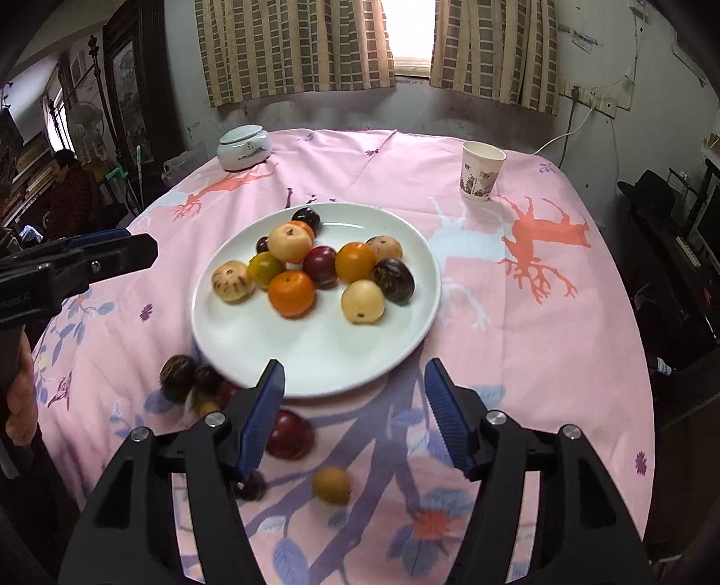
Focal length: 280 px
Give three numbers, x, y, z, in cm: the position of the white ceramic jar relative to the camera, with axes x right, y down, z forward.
[-25.2, -32.8, 51.8]
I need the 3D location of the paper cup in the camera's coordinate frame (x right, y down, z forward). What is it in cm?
[18.5, -19.4, 34.0]
